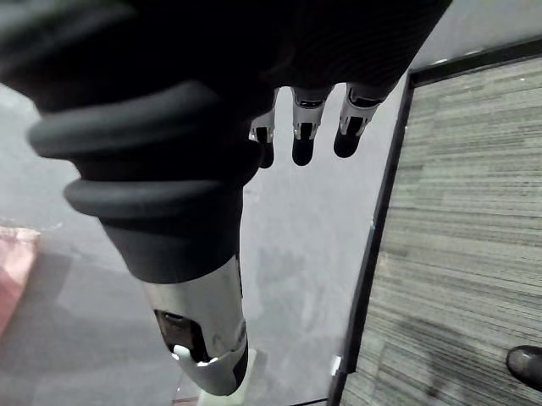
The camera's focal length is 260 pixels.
Q1. Figure out whether pixel (x=70, y=348) or pixel (x=313, y=303) is nearer the camera.
1: pixel (x=70, y=348)
2: pixel (x=313, y=303)
A1. 1

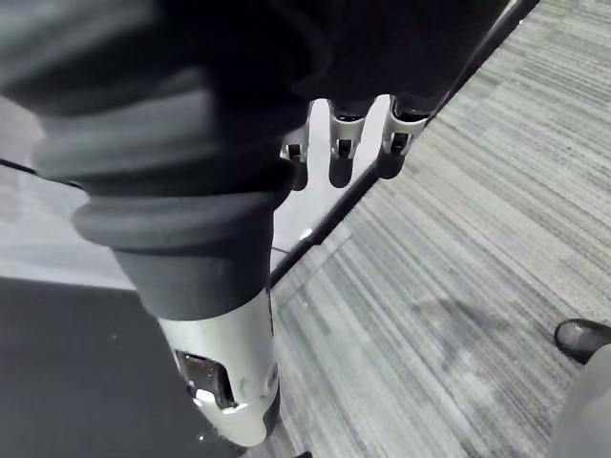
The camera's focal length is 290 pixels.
Q2. Figure out whether pixel (x=305, y=221) or pixel (x=255, y=277) is nearer the camera.
1: pixel (x=305, y=221)
2: pixel (x=255, y=277)
A2. 2

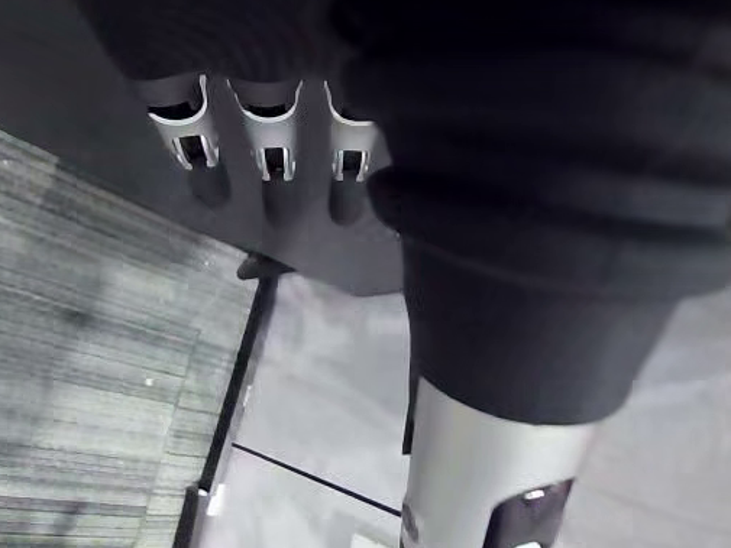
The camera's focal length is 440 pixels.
Q3. Figure out whether pixel (x=579, y=499) or pixel (x=432, y=414) is nearer the camera.
1: pixel (x=579, y=499)
2: pixel (x=432, y=414)
A3. 2

